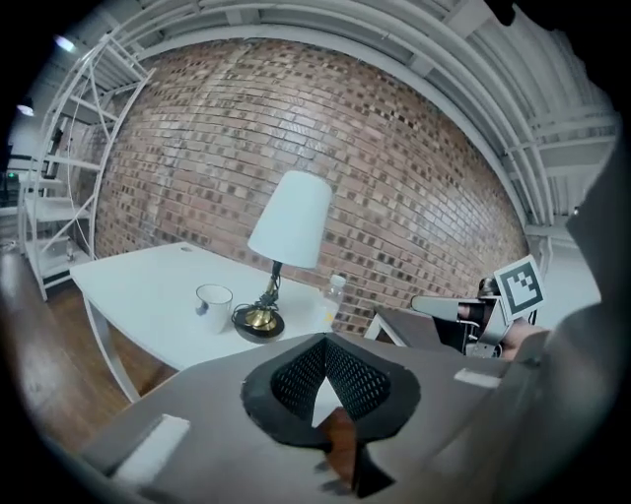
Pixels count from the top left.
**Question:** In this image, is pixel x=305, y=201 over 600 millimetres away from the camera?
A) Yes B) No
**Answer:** B)

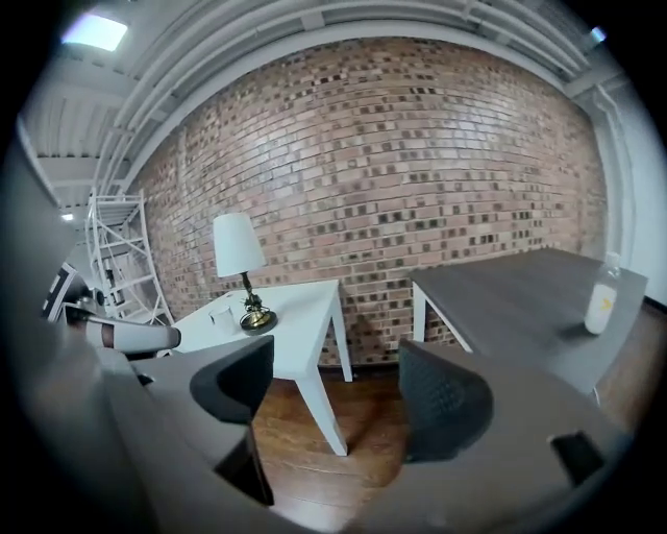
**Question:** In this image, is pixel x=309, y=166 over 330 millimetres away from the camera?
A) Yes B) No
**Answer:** A)

